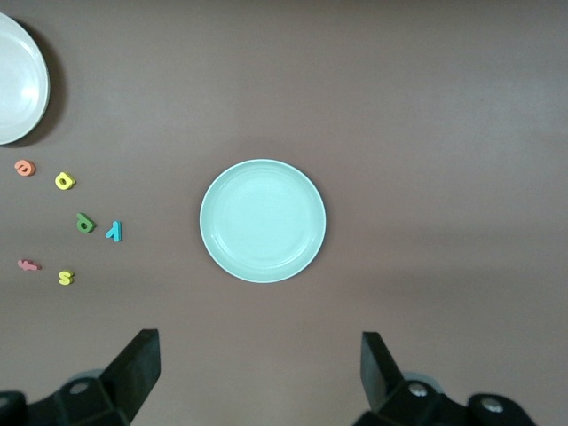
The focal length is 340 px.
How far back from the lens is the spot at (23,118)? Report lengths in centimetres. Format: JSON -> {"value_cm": 54.0}
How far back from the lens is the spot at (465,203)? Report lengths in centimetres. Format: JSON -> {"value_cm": 54.7}
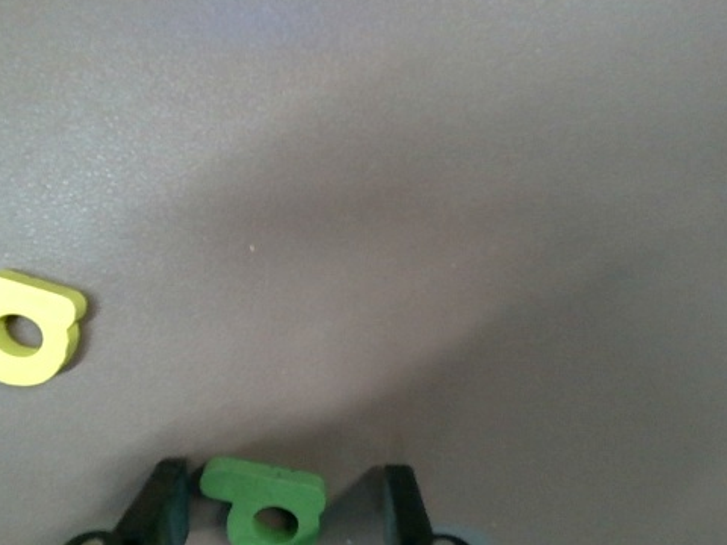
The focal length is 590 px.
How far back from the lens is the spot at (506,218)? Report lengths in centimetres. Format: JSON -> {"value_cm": 15.0}
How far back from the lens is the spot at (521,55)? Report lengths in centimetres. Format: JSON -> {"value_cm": 14.6}
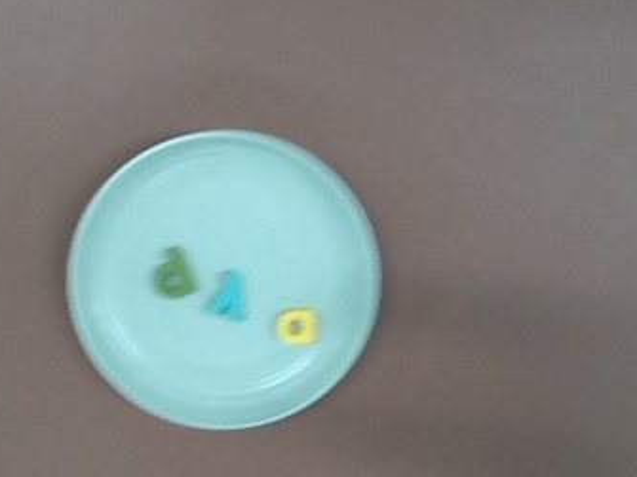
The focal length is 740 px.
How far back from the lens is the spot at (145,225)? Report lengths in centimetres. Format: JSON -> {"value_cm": 47.7}
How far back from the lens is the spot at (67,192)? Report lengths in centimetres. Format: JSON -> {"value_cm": 47.5}
